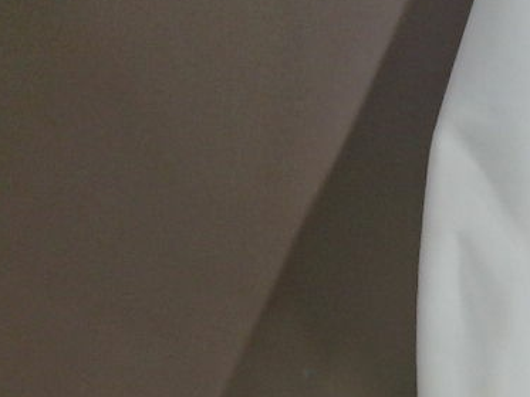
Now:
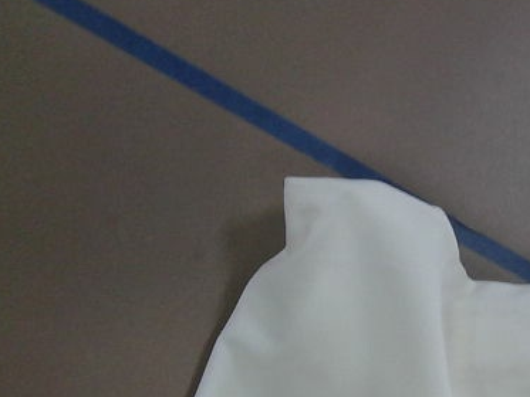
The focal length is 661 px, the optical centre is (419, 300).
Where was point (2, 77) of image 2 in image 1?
out of view
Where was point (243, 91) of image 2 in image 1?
out of view
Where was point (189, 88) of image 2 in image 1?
out of view
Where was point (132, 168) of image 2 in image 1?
out of view
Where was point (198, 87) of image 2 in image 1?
out of view
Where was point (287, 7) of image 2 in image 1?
out of view
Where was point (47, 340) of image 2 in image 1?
out of view
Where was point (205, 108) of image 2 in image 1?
out of view
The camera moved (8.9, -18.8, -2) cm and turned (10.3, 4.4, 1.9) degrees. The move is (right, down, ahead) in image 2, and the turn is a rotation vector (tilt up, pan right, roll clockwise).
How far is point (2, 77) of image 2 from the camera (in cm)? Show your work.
Same point in image 1: out of view, so can't triangulate
Depth ≈ 26.2 cm
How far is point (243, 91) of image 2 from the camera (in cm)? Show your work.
Same point in image 1: out of view, so can't triangulate
Depth ≈ 29.3 cm
